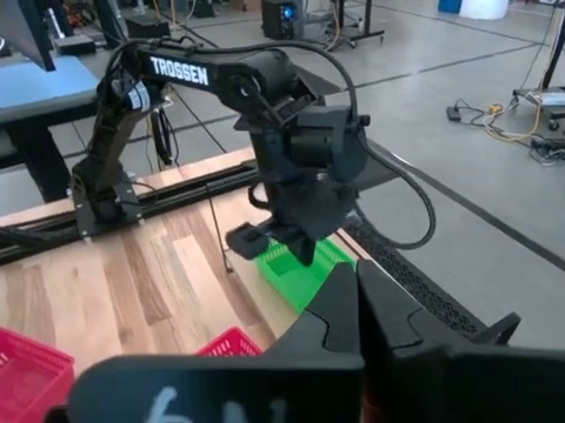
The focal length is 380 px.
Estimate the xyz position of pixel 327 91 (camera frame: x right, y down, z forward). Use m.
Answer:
(0.455, -1.185, 3.731)

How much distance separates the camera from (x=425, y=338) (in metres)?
0.062

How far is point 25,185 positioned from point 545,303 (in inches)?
117.27

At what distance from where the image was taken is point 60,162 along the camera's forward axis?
1.160m

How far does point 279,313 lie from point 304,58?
4.458 meters

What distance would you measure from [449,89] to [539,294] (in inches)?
101.78

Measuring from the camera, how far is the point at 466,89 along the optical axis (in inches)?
142.04

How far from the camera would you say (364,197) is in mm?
2330

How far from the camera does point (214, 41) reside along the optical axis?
16.953 ft

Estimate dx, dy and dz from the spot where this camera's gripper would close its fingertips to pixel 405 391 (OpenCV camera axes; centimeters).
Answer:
(0.1, 1.0, -4.8)

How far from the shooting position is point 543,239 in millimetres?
1929

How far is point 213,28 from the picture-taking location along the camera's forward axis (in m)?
5.694

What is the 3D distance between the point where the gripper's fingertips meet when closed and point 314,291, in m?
0.540

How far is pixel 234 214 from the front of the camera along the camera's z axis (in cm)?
85.5

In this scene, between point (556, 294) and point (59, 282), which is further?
point (556, 294)

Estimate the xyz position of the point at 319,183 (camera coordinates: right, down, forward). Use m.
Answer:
(0.045, -0.033, 0.450)

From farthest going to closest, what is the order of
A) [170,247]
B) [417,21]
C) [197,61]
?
[417,21] > [170,247] > [197,61]

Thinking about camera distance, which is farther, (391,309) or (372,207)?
(372,207)

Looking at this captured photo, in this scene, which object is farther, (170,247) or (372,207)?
(372,207)

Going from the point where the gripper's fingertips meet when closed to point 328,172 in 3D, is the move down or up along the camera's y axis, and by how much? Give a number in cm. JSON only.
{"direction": "up", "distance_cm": 6.2}

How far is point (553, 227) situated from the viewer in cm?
198.9

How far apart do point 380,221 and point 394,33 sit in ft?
13.658

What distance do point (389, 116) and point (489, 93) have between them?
115.0 centimetres

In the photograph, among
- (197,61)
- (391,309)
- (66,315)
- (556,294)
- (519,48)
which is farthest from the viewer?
(519,48)

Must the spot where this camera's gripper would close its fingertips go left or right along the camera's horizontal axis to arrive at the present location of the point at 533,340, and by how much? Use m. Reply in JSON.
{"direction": "right", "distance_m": 1.006}

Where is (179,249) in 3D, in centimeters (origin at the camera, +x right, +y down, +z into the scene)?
(-20.2, 7.6, 77.5)

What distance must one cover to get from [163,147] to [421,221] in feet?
4.663
